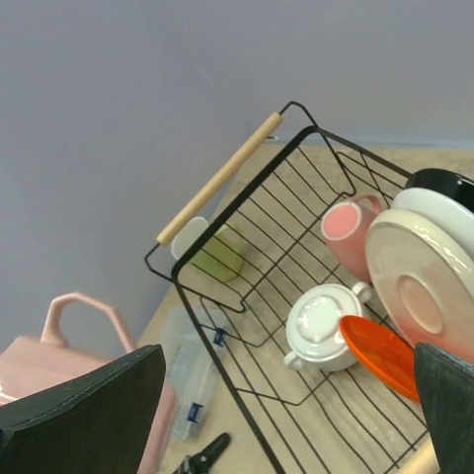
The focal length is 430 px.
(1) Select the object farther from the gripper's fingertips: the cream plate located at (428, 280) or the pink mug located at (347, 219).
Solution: The pink mug.
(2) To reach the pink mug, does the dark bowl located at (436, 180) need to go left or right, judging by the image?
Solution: Left.
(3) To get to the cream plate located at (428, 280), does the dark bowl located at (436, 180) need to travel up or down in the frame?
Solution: Down.
